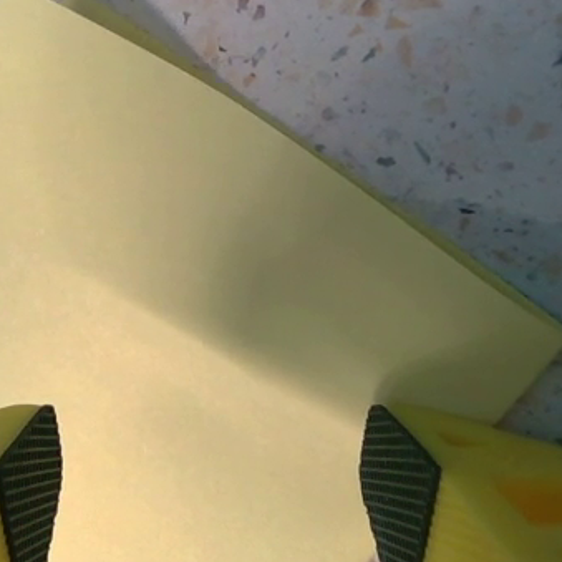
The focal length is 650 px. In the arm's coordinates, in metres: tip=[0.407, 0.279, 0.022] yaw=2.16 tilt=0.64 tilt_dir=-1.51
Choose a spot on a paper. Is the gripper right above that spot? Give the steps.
Paper: pixel (203, 272)
Where the gripper would land: (253, 404)
Offset right in the picture ≈ -0.009 m
Offset up in the picture ≈ 0.021 m
Picture right, in the arm's axes = (cos(yaw), sin(yaw)) = (cos(2.16), sin(2.16)) = (-0.556, 0.831)
Picture up, in the arm's axes = (-sin(yaw), cos(yaw)) = (-0.831, -0.556)
Move = offset right × picture right + offset up × picture up = -0.009 × (-0.556, 0.831) + 0.021 × (-0.831, -0.556) = (-0.012, -0.019) m
Target = tip + move = (0.407, 0.279) + (-0.012, -0.019) = (0.395, 0.260) m
Length of the move = √((-0.012)² + (-0.019)²) = 0.022 m
Lined up (within 0.02 m)? 0.022 ≥ 0.02, so no
